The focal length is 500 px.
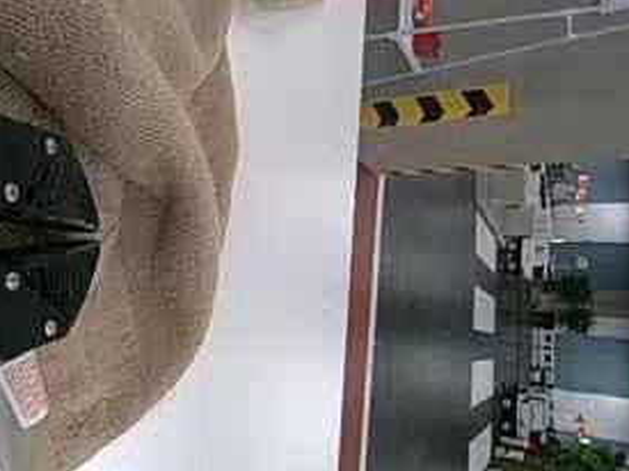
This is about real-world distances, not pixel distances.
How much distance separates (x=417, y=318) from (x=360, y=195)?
4.875 feet

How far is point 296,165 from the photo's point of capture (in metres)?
0.419

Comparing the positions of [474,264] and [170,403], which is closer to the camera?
[170,403]

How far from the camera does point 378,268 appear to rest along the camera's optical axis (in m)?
3.123

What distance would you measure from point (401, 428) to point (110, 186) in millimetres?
3705

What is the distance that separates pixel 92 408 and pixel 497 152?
2.514m

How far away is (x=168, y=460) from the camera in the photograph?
28.3 cm

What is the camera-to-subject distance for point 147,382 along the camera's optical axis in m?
0.235

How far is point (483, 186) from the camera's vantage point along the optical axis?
6.715 m

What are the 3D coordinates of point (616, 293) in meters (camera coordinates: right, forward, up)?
(6.040, 10.582, -1.172)

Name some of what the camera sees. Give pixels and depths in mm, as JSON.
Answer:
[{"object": "white tag", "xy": [24, 387], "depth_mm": 190}]

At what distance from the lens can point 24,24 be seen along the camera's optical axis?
0.521ft

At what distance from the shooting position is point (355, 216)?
2782 mm

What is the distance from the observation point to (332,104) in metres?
0.479

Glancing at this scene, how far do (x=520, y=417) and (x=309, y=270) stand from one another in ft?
30.443

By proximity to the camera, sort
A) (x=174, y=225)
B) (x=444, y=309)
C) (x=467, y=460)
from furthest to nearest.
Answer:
1. (x=467, y=460)
2. (x=444, y=309)
3. (x=174, y=225)

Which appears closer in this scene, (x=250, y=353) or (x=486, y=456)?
(x=250, y=353)

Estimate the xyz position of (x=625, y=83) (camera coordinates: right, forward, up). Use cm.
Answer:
(107.7, 182.9, 53.2)
